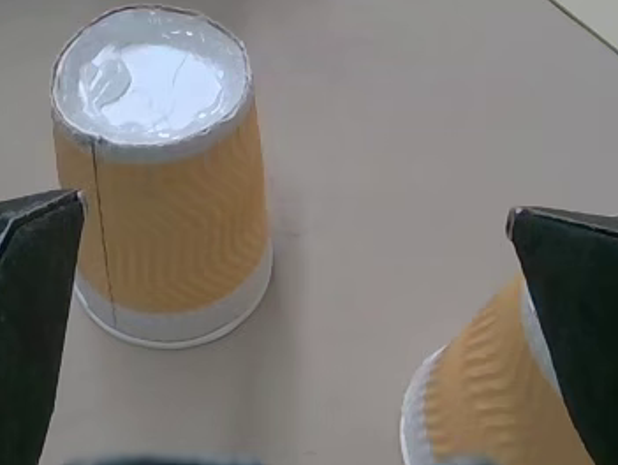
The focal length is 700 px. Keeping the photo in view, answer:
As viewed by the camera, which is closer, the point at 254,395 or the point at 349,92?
the point at 254,395

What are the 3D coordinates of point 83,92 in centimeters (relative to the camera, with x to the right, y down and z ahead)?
(-5.6, -3.5, 16.9)

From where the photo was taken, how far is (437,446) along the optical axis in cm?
19.3

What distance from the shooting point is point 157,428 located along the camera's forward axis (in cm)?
20.7

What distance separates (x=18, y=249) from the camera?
7.1 centimetres

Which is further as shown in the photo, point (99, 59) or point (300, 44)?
point (300, 44)

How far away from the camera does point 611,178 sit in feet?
0.925

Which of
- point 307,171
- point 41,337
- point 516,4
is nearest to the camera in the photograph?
point 41,337

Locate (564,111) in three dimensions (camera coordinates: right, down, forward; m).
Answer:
(0.109, -0.052, 0.301)

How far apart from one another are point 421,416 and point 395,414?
1.3 centimetres

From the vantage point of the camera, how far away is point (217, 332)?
0.739 feet

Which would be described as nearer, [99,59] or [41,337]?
[41,337]

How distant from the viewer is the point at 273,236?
0.822 feet

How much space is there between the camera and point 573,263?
0.291ft

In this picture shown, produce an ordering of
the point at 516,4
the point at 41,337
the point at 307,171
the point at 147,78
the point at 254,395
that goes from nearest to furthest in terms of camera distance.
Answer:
the point at 41,337 < the point at 147,78 < the point at 254,395 < the point at 307,171 < the point at 516,4

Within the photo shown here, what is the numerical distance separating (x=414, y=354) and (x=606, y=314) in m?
0.151

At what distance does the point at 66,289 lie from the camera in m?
0.091

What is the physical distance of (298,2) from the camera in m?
0.327

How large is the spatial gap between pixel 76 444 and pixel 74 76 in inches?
4.17

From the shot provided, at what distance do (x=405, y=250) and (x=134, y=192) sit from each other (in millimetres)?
113

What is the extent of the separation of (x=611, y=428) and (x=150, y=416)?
0.154 m

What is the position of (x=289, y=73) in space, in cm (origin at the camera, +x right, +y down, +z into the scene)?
(-0.8, -7.0, 29.8)

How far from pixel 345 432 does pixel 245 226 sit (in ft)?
0.227
